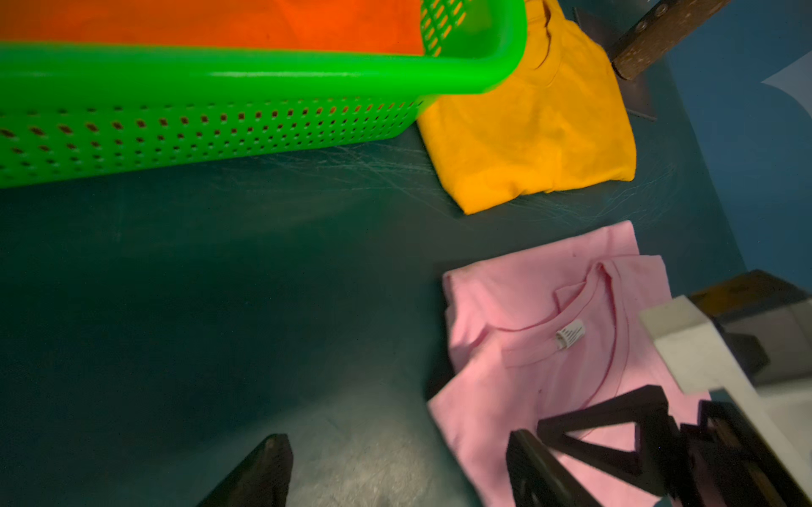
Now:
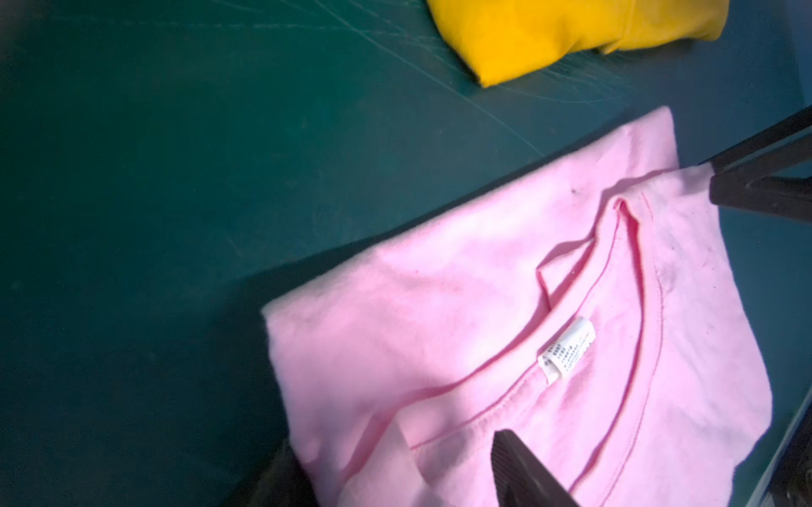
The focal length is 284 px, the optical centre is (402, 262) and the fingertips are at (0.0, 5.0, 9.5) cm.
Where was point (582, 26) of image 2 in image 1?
[525, 185]
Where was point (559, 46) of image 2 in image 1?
[512, 193]
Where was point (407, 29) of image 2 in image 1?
[425, 186]
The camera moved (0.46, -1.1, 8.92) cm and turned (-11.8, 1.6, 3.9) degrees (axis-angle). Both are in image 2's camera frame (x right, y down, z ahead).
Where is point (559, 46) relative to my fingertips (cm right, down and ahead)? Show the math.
In image 1: (512, 193)
Lens distortion: small
Corrected for the turn = (512, 193) rotated by (11.8, -1.6, -3.9) degrees = (504, 120)
Parallax in y = 120 - 46 = 74 px
Pixels from centre = 120 - 262 = -142 px
Depth = (focal length × move down - pixels from centre × move ahead) / parallax = (284 × (-1.1) - (-142) × 8.92) / 74 = (-312.4 - (-1266.64)) / 74 = 954.24 / 74 = 12.9 cm
Right of the camera ≈ 7.1 cm
Down from the camera ≈ -9.3 cm
Offset = (right, down, depth) - fingertips = (7.1, -9.3, 12.9) - (0.0, 5.0, 9.5) = (7.1, -14.3, 3.4) cm
Would closing now pinch that exact spot? no
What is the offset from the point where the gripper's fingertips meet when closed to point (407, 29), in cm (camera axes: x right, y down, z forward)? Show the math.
In image 1: (425, 186)
Lens distortion: small
Corrected for the turn = (425, 186) rotated by (11.8, -1.6, -3.9) degrees = (411, 118)
Parallax in y = 118 - 29 = 89 px
Pixels from centre = 118 - 262 = -144 px
Depth = (focal length × move down - pixels from centre × move ahead) / parallax = (284 × (-1.1) - (-144) × 8.92) / 89 = (-312.4 - (-1284.48)) / 89 = 972.08 / 89 = 10.9 cm
Right of the camera ≈ 0.2 cm
Down from the camera ≈ -8.4 cm
Offset = (right, down, depth) - fingertips = (0.2, -8.4, 10.9) - (0.0, 5.0, 9.5) = (0.2, -13.4, 1.4) cm
Would closing now pinch that exact spot? no
